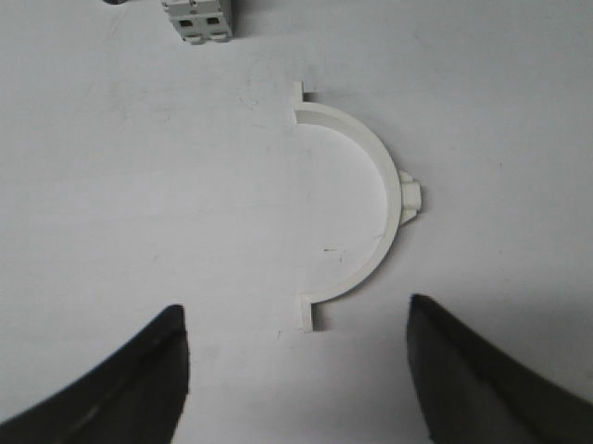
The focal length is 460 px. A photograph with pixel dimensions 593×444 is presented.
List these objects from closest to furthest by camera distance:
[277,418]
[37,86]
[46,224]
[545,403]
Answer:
[545,403]
[277,418]
[46,224]
[37,86]

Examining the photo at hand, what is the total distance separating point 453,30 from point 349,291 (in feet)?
0.612

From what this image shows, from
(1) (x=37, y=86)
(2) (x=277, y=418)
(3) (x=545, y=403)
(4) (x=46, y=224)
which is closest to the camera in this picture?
(3) (x=545, y=403)

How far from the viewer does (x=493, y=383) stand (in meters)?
0.075

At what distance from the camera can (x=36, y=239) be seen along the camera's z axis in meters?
0.300

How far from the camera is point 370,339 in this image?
0.268m

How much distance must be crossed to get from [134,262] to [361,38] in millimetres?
211

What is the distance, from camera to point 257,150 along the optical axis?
0.300 metres

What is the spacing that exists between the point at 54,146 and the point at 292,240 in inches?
6.91

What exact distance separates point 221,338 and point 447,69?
0.224 m

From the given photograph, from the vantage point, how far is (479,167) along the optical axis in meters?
0.285

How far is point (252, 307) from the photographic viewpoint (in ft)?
0.913

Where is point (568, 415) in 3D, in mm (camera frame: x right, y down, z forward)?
(39, 29, 65)

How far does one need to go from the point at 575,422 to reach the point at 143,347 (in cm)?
7.4

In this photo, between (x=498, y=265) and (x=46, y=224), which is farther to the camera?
(x=46, y=224)

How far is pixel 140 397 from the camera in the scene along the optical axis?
82 mm

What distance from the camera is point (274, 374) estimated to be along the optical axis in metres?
0.269

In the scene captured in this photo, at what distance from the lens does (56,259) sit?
0.295 meters

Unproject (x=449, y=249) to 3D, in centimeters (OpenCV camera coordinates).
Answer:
(9.4, 2.3, 27.6)

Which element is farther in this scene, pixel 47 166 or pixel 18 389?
pixel 47 166

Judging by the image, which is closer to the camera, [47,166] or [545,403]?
[545,403]

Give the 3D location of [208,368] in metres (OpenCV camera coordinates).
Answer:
(-0.051, 0.094, 0.273)

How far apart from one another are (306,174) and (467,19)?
15.0 centimetres
